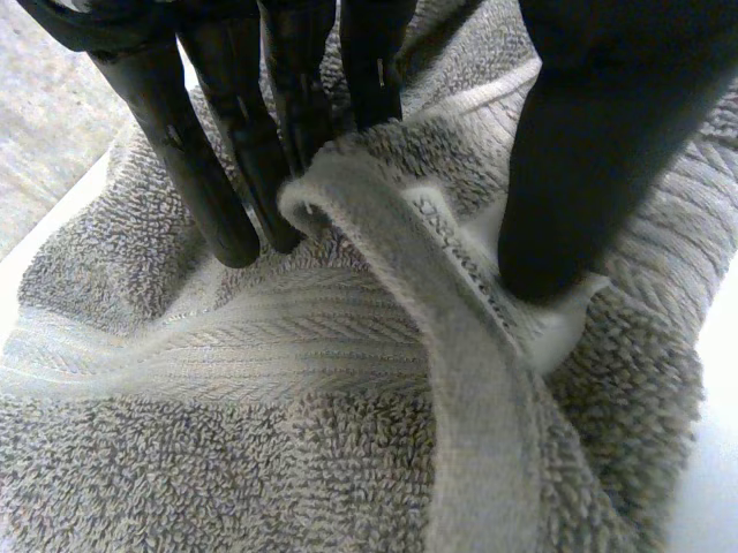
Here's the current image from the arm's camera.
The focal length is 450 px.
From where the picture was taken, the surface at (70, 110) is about 53 cm away.
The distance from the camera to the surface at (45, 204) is 52 cm.
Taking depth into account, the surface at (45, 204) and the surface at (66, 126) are 10 cm apart.
